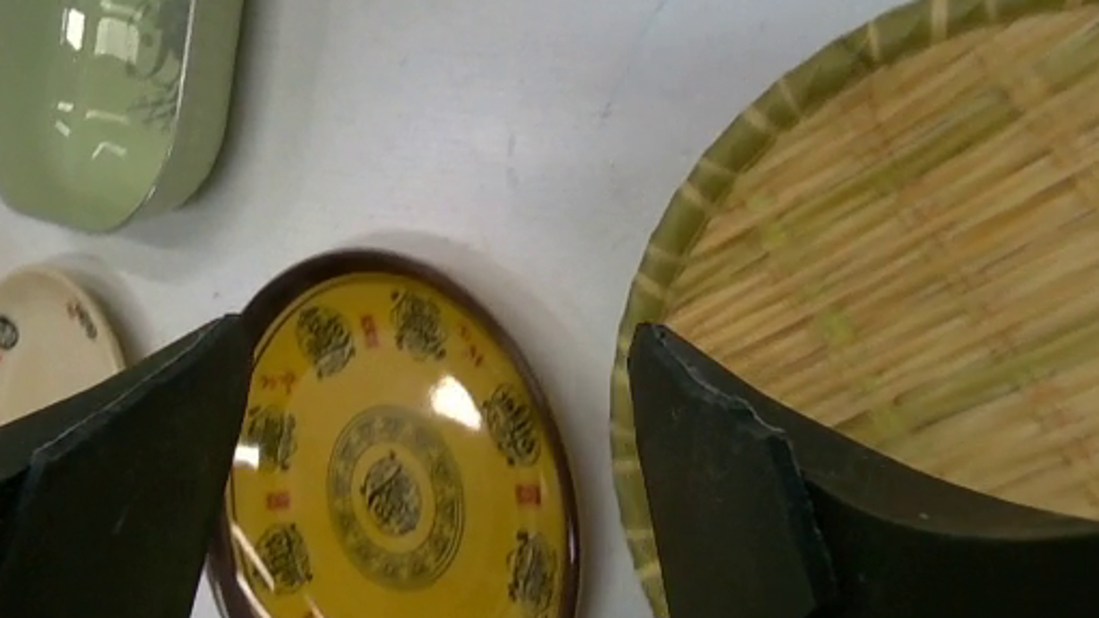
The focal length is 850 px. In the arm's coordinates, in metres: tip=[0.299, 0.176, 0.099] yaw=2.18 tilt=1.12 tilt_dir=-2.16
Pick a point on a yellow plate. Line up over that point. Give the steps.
Yellow plate: pixel (393, 565)
Where the gripper would land: (640, 342)
Offset right in the picture ~ -0.082 m
Offset up in the picture ~ -0.068 m
Picture right, in the arm's axes = (cos(yaw), sin(yaw)) = (cos(2.18), sin(2.18)) = (-0.572, 0.820)
Picture up, in the arm's axes = (-sin(yaw), cos(yaw)) = (-0.820, -0.572)
Move = offset right * picture right + offset up * picture up = -0.082 * (-0.572, 0.820) + (-0.068) * (-0.820, -0.572) = (0.103, -0.028) m
New position = tip + move = (0.299, 0.176) + (0.103, -0.028) = (0.402, 0.148) m
Distance to move = sqrt(0.103**2 + (-0.028)**2) = 0.107 m
Lined up before moving (within 0.02 m)? 0.107 >= 0.02, so no
